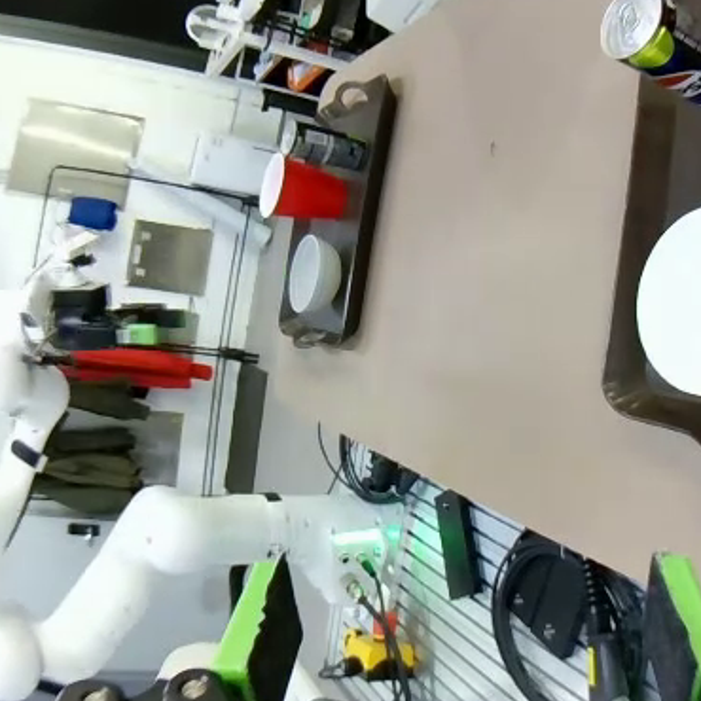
Width of the red cup seen at (300,190) please. Answer: approximately 81 mm
Nearer to camera: the dark can seen at (648,35), or the red cup seen at (300,190)? Answer: the dark can
